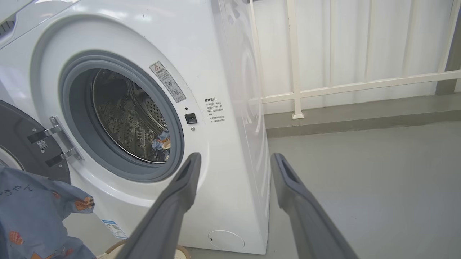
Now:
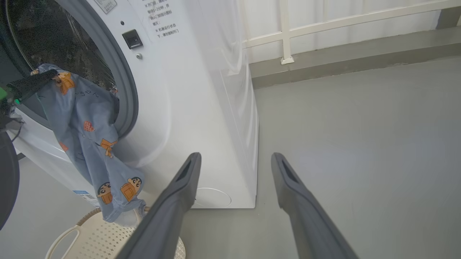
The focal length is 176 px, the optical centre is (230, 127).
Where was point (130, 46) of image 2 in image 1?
[188, 122]
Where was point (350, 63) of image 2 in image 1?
[355, 123]
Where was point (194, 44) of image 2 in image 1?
[234, 128]
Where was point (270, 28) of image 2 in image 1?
[283, 88]
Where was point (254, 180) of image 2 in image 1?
[265, 228]
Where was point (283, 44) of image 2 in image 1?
[294, 103]
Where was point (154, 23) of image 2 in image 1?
[210, 114]
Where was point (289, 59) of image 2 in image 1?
[299, 115]
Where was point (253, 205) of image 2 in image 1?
[264, 252]
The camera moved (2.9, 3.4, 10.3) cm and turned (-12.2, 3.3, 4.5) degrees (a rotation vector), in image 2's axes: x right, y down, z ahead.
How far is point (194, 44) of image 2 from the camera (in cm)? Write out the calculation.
Same point in image 1: (234, 128)
Lens distortion: small
Without the rotation = (234, 128) rotated by (12.2, -3.3, -4.5) degrees = (222, 90)
Parallax in y = 90 - 44 = 46 px
Pixels from centre = 90 - 127 = -37 px
Depth = (focal length * move down - pixels from centre * move ahead) / parallax = (176 * 3.4 - (-37) * 10.3) / 46 = (598.4 - (-381.1)) / 46 = 979.5 / 46 = 21.3 cm
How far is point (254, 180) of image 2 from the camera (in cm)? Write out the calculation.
Same point in image 1: (265, 228)
Lens distortion: small
Without the rotation = (265, 228) rotated by (12.2, -3.3, -4.5) degrees = (258, 180)
Parallax in x = 258 - 254 = 4 px, too small to triangulate
Estimated depth ~ 47.3 cm
